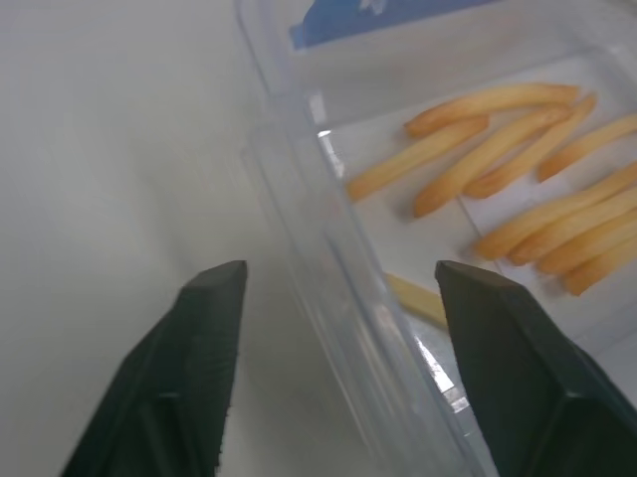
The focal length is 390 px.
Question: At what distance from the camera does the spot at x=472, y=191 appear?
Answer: ~6.1 inches.

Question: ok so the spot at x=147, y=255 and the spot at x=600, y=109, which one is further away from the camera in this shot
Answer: The spot at x=600, y=109.

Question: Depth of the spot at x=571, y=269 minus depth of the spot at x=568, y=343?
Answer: ~3.3 inches.

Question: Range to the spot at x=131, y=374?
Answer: ~2.6 inches.

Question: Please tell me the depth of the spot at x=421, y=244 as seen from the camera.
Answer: ~5.8 inches.

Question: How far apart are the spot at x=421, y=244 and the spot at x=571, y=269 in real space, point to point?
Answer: ~2.3 inches.

